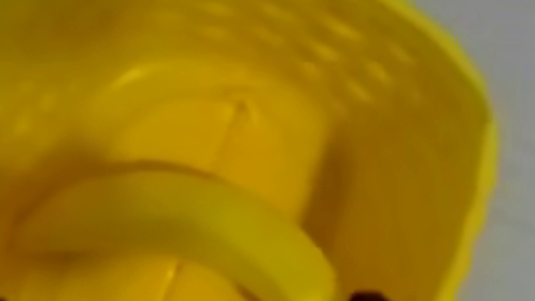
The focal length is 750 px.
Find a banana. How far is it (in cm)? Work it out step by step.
Position in the image: (186, 230)
Opposite edges: (59, 195), (337, 284)
Span in the image = sqrt((337 - 59)^2 + (284 - 195)^2) = 292 px
Real span: about 12.4 cm
Distance from the camera = focal length * real span / span in the image = 750 * 12.4 / 292 = 31.8 cm
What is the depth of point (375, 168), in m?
0.32
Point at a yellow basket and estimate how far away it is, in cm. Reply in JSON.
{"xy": [452, 124], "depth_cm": 26.1}
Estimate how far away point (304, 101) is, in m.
0.35
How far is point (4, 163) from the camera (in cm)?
30.8
